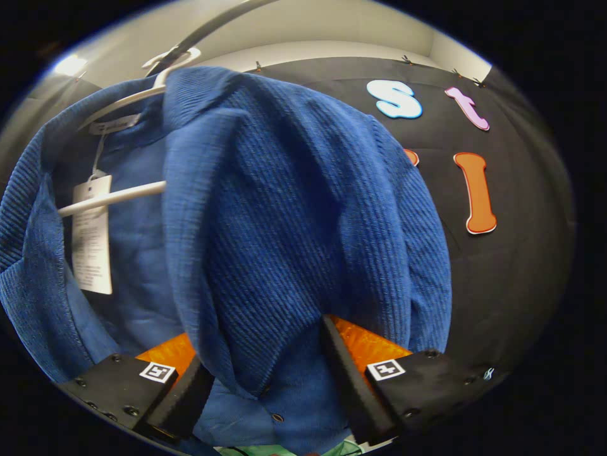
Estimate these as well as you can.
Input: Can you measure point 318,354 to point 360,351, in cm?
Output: The distance is about 3.9 centimetres.
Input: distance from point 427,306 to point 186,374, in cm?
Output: Around 15.2 centimetres, point to point.
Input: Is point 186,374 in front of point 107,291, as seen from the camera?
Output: Yes.
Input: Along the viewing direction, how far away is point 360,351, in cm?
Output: That's 8.6 centimetres.
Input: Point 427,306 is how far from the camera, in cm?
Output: Estimated at 11.4 centimetres.
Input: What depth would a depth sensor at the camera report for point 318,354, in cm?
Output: Point 318,354 sits about 11.2 centimetres away.
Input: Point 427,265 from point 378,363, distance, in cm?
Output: approx 8.4 centimetres
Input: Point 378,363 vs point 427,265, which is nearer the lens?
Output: The nearer one is point 378,363.
